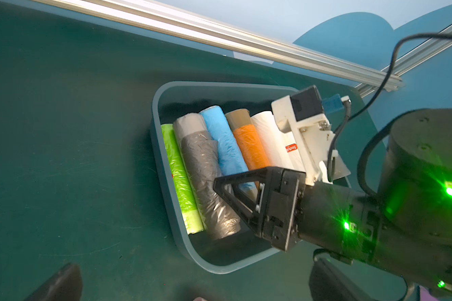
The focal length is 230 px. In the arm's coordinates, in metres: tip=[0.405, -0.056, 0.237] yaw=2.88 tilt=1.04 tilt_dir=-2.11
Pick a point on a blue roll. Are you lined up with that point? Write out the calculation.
Blue roll: at (230, 158)
Where the gripper would land if it went straight down: (114, 270)
Gap right in the picture ≈ 0.116 m
Gap up in the picture ≈ 0.120 m
Picture right, in the arm's axes = (cos(yaw), sin(yaw)) = (cos(2.88), sin(2.88)) = (-0.966, 0.259)
Picture up, in the arm's axes = (-sin(yaw), cos(yaw)) = (-0.259, -0.966)
Move = gap right × picture right + gap up × picture up = 0.116 × (-0.966, 0.259) + 0.120 × (-0.259, -0.966) = (-0.143, -0.086) m
Goal = tip + move = (0.405, -0.056) + (-0.143, -0.086) = (0.262, -0.142) m
Distance to move = √((-0.143)² + (-0.086)²) = 0.167 m
Lined up (within 0.02 m)? 0.167 ≥ 0.02, so no
